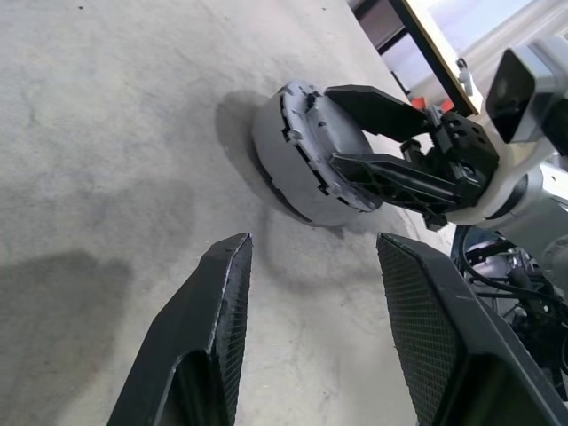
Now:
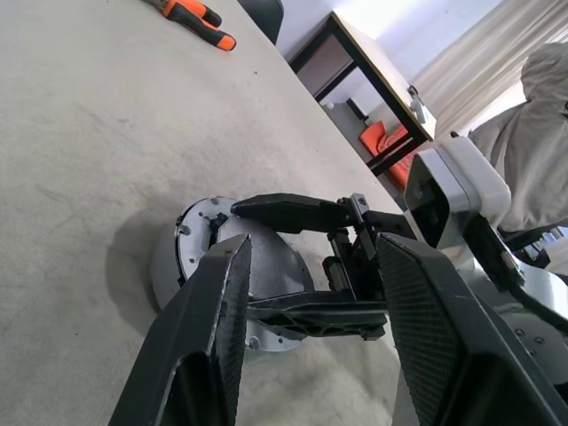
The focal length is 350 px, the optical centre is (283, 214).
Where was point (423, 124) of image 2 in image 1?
[471, 97]
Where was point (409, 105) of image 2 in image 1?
[458, 76]
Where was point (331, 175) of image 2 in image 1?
hidden
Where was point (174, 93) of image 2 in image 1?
[263, 7]
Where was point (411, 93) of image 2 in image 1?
[460, 66]
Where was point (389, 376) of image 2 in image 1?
hidden
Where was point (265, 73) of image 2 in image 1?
[333, 11]
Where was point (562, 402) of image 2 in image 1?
on the gripper
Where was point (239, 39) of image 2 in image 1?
out of view
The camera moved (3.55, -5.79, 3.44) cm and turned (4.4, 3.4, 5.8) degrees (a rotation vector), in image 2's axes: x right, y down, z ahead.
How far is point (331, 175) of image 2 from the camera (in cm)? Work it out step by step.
Match in image 1: hidden, so can't triangulate
Estimated depth ≈ 41.9 cm
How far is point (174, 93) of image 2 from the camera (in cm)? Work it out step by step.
Match in image 1: (263, 7)
Lens distortion: small
With the camera's turn undone = (263, 7) rotated by (-4.4, -3.4, -5.8) degrees = (224, 44)
Disparity in x = 224 - 174 = 50 px
Pixels from centre = 224 - 283 = -59 px
Depth = (focal length * move right - pixels from centre * move ahead) / disparity = (350 * 3.55 - (-59) * 3.44) / 50 = (1242.5 - (-202.96)) / 50 = 1445.46 / 50 = 28.9 cm
